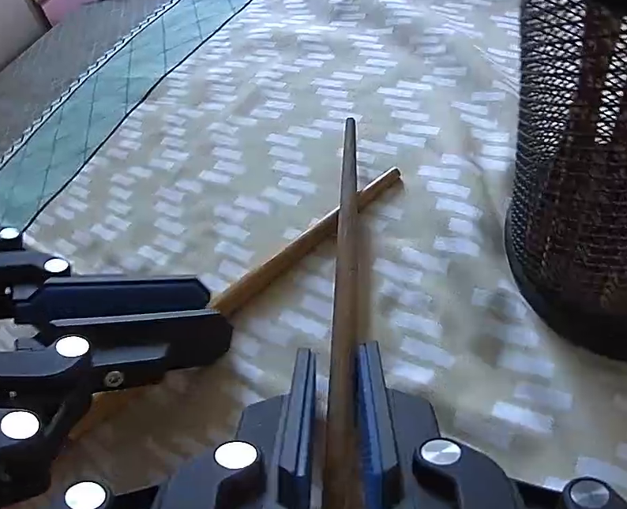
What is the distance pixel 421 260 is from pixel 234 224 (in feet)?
0.224

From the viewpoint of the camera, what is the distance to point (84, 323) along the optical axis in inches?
4.42

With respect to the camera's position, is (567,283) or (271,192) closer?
(567,283)

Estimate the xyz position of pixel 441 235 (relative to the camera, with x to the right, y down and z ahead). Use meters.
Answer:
(0.039, -0.006, 0.145)

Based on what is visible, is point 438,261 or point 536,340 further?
point 438,261

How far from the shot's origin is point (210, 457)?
0.252ft

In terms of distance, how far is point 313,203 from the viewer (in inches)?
6.64

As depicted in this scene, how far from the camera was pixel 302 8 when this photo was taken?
0.883 feet

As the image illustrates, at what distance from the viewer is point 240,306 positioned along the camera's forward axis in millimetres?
150

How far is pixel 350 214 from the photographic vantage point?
0.506 ft

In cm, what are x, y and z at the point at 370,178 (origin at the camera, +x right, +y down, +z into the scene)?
(2.0, -2.7, 16.8)

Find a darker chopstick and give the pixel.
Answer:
[347,251]

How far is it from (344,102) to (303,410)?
14.2cm

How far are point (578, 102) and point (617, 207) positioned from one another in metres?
0.022

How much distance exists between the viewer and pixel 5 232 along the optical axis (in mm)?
137

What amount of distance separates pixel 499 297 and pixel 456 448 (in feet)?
0.193

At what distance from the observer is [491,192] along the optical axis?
15.0 centimetres

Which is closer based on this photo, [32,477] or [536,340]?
[32,477]
